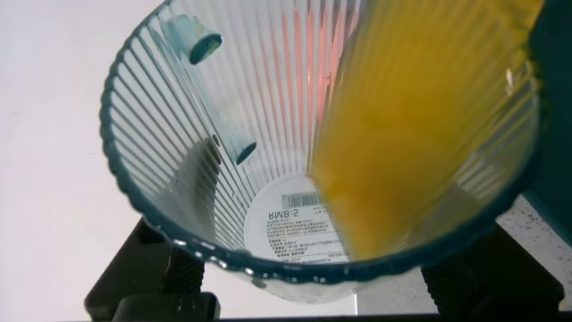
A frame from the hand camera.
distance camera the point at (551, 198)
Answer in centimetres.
12.8 centimetres
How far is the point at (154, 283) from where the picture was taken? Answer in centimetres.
6.8 centimetres
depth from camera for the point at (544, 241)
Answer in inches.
8.2 inches
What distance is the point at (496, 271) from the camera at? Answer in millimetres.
68 millimetres
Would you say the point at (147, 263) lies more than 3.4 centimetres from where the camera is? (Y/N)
Y
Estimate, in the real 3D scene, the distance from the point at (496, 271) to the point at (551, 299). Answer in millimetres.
10 millimetres
